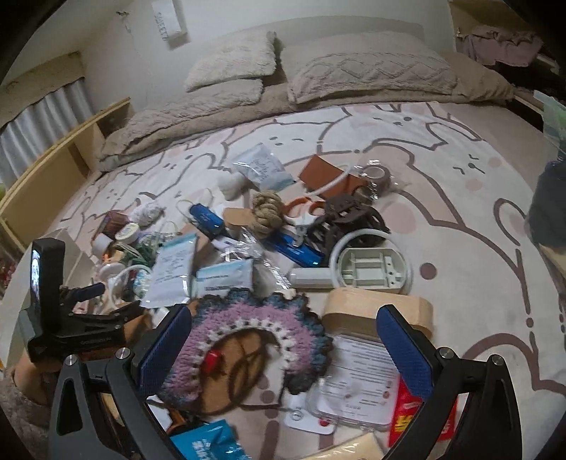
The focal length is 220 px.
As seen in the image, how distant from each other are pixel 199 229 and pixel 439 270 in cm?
29.3

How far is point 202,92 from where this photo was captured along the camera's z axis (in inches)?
25.94

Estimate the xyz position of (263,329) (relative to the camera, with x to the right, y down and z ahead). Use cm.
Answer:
(-1.8, 6.8, 16.3)

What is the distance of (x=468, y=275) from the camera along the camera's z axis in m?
0.16

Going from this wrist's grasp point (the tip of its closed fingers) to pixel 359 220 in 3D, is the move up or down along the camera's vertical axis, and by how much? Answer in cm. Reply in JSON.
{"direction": "up", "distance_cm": 5.9}

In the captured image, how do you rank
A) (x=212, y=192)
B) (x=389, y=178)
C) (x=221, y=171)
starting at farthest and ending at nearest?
1. (x=221, y=171)
2. (x=212, y=192)
3. (x=389, y=178)

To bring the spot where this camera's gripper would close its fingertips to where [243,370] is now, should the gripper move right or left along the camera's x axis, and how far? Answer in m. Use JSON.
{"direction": "left", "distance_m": 0.034}

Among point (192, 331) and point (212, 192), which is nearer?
point (192, 331)

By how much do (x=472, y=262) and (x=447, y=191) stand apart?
0.13 metres

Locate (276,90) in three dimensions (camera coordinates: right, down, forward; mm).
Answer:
(-31, -546, 637)

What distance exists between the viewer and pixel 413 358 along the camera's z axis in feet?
0.23

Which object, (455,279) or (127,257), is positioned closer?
(455,279)

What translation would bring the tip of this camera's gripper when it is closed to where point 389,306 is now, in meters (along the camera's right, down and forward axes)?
(0.053, -0.004, -0.028)

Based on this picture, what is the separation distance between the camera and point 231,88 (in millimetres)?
643

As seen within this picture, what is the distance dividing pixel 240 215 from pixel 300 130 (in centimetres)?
32.6

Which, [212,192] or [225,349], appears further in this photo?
[212,192]

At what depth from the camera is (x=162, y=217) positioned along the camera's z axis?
36.1 centimetres

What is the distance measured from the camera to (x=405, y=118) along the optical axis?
1.414 ft

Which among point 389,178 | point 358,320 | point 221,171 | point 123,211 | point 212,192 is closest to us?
point 358,320

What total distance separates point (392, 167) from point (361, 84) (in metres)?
0.47

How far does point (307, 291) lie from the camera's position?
0.20 metres

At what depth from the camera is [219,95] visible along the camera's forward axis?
63.6 centimetres

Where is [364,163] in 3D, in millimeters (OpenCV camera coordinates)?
(132, -133, 328)

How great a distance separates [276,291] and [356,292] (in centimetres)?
7.5

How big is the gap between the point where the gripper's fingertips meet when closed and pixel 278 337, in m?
0.03

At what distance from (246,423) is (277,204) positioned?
0.23 m

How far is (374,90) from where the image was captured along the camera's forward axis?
0.55 metres
